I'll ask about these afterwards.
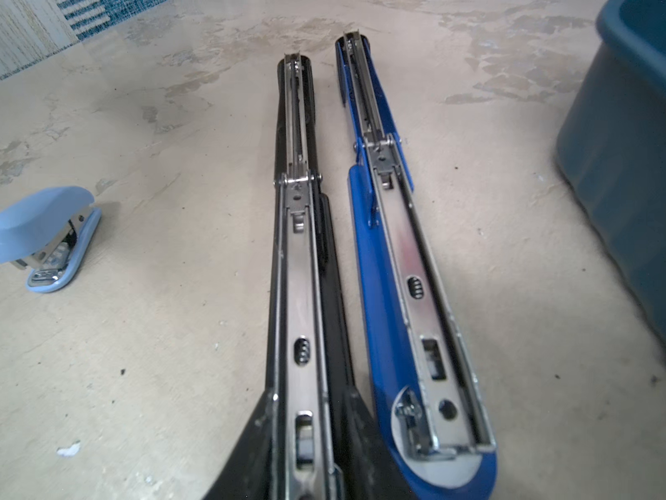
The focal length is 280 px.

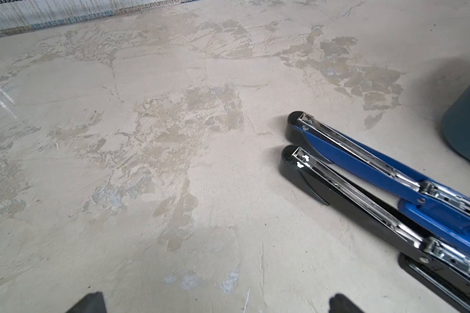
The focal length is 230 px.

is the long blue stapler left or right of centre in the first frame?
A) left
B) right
A)
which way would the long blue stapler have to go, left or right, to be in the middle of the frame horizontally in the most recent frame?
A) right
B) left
B)
